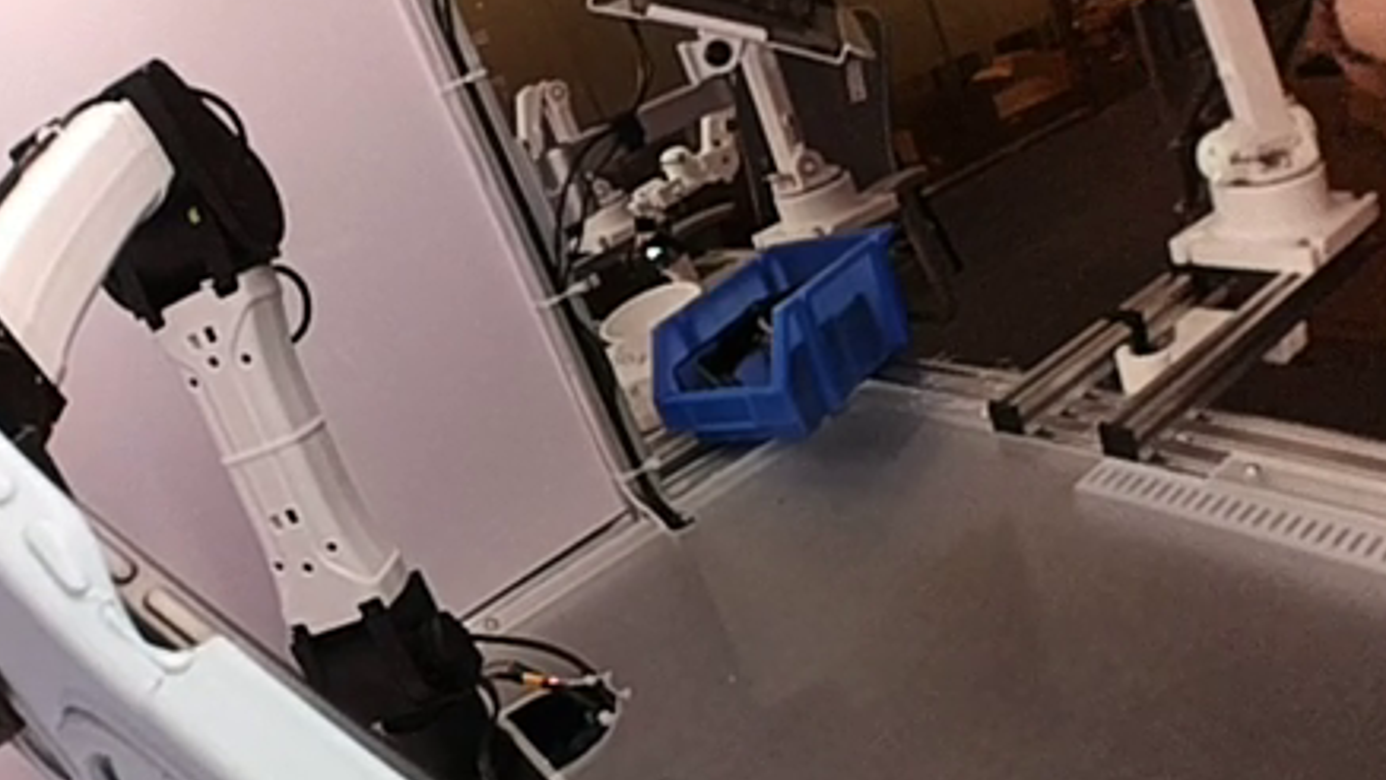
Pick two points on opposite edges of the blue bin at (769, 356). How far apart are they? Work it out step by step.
Physical span ≈ 24.9 cm
Edge pixels: (655, 364), (909, 323)
Span in the image = √((909 - 655)² + (364 - 323)²) = 257 px
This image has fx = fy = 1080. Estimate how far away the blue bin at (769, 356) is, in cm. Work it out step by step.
Depth = focal length × physical span / span in the image = 1080 × 24.9 / 257 = 104.6 cm
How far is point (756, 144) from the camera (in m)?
1.395
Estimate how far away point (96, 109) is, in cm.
43.3
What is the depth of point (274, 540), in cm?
54.7
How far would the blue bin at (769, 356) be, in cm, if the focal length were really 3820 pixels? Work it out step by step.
Depth = focal length × physical span / span in the image = 3820 × 24.9 / 257 = 370.1 cm
